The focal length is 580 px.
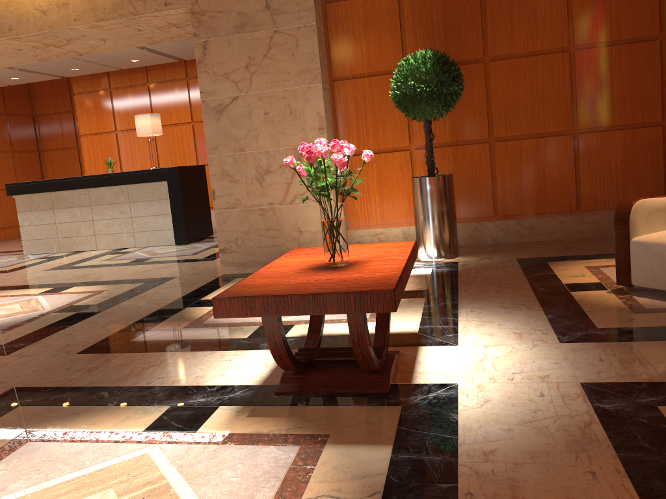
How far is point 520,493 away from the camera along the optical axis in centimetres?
170

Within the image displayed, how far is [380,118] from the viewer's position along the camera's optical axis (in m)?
6.05

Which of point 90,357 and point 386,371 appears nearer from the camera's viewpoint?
point 386,371

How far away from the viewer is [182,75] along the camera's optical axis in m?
10.5

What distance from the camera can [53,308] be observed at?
4928mm

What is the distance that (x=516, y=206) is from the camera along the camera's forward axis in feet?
19.3

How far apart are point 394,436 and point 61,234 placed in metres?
8.15

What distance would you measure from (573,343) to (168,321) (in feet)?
8.79

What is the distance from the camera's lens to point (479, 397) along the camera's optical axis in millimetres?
2375

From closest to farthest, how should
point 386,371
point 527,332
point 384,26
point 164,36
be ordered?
1. point 386,371
2. point 527,332
3. point 384,26
4. point 164,36

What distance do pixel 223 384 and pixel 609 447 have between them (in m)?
1.70

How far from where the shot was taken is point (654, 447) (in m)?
1.87

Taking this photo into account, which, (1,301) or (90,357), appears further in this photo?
(1,301)

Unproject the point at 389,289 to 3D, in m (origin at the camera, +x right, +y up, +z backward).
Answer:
(0.21, -0.23, -2.12)

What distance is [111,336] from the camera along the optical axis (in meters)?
3.86

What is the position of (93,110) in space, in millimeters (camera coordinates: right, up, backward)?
(-4580, 2225, -11013)

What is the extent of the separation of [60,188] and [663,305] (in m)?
8.16

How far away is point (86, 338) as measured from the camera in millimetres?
3871

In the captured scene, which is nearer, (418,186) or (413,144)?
(418,186)

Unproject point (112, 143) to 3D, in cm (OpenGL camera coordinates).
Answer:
(-421, 158, -1102)

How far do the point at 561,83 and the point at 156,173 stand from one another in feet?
18.2

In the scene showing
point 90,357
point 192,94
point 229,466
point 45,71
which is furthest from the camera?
point 192,94

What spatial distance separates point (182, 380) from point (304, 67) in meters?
3.80
